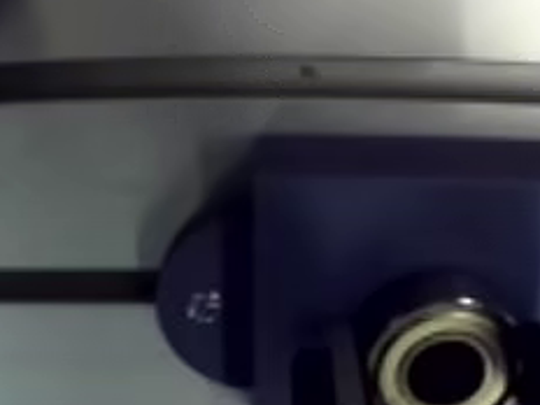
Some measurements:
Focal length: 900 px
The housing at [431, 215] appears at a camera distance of 0.173 m.
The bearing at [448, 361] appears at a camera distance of 0.177 m.
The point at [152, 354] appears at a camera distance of 0.214 m.
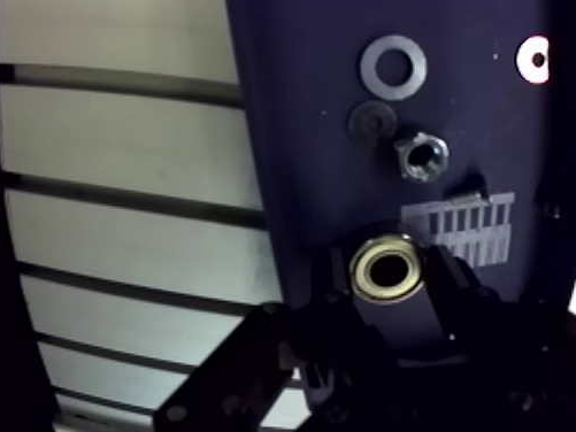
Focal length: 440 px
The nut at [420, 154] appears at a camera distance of 0.155 m.
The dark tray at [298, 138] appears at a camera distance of 0.158 m.
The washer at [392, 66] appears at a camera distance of 0.144 m.
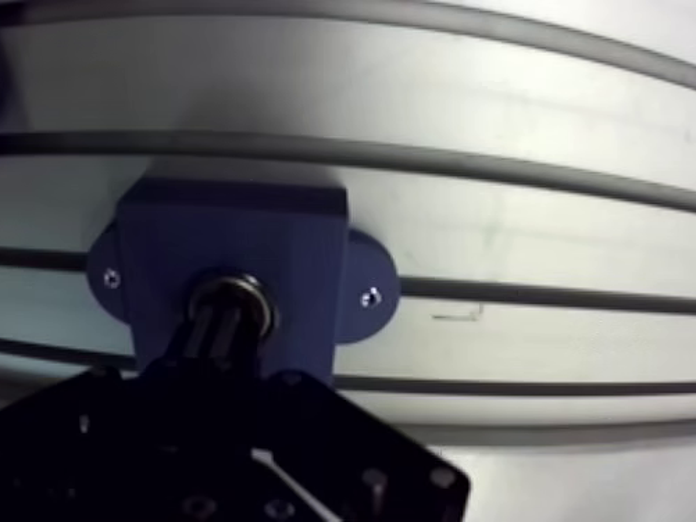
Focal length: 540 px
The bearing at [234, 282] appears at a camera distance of 0.168 m.
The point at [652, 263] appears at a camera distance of 0.201 m.
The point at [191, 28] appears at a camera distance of 0.156 m.
